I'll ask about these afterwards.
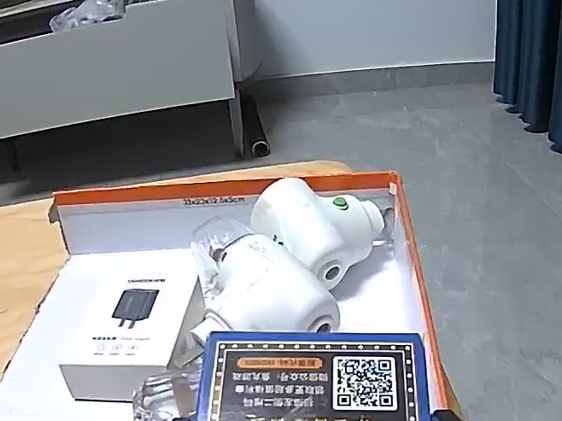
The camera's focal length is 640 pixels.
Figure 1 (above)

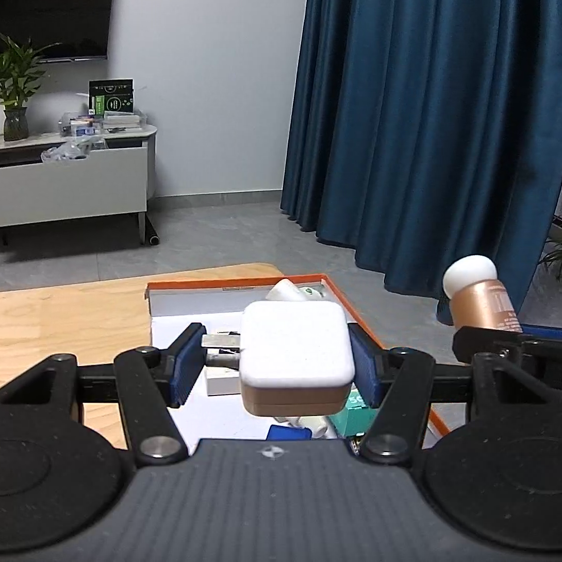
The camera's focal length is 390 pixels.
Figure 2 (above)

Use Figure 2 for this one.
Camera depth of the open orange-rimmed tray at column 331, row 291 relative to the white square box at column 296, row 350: farther.
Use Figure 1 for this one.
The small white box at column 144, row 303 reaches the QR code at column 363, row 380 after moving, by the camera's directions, 10 centimeters right, 1 centimeter down and 18 centimeters back.
